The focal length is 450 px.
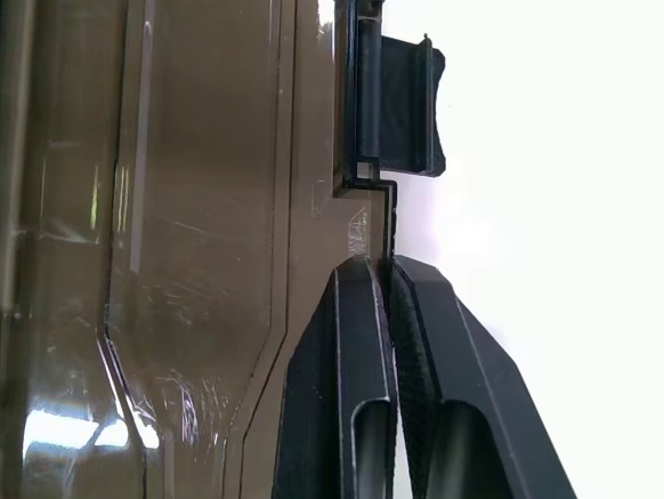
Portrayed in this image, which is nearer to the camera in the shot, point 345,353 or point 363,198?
point 345,353

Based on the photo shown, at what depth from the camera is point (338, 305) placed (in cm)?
7.5

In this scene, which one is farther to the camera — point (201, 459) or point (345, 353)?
point (201, 459)

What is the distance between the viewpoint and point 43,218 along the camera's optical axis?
0.10 m

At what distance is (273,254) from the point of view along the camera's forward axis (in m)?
0.12

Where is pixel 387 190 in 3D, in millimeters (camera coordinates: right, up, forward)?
(13, 14, 110)

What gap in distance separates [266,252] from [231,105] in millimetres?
39

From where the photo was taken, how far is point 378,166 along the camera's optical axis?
0.10 m

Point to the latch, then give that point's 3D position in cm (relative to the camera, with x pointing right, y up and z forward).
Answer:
(403, 103), at (1.7, 3.4, 10.6)

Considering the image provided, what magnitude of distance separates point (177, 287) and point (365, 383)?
6.2 cm

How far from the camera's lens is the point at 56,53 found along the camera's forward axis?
0.329 feet

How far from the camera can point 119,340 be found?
103 mm

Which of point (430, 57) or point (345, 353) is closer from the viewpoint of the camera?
point (345, 353)

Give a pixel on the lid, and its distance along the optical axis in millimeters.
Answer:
(173, 238), 108 millimeters

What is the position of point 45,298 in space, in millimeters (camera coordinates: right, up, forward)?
(-64, -11, 98)

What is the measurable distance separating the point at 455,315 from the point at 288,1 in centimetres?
9.9

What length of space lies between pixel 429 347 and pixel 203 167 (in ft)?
0.24

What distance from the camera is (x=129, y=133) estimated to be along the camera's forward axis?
0.346ft

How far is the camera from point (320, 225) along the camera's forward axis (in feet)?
0.39
